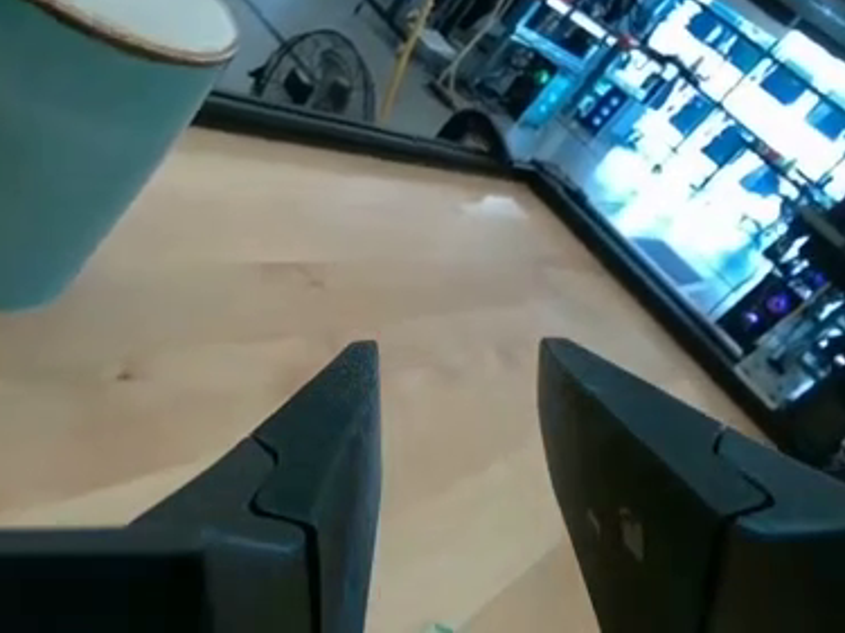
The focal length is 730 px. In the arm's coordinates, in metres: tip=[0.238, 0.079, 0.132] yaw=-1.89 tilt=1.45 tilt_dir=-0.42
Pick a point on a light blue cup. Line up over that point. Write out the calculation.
Light blue cup: pixel (21, 91)
Going straight down, the gripper lands: below the image
Gap right in the image ≈ -0.095 m
Gap up in the image ≈ 0.111 m
Image right, in the arm's axes = (cos(yaw), sin(yaw)) = (cos(-1.89), sin(-1.89)) = (-0.314, -0.949)
Image up, in the arm's axes = (-sin(yaw), cos(yaw)) = (0.949, -0.314)
Move = gap right × image right + gap up × image up = -0.095 × (-0.314, -0.949) + 0.111 × (0.949, -0.314) = (0.135, 0.055) m
Goal = tip + move = (0.238, 0.079) + (0.135, 0.055) = (0.373, 0.134) m
Distance to move = √(0.135² + 0.055²) = 0.146 m
Lined up already (within 0.02 m)? 0.146 ≥ 0.02, so no
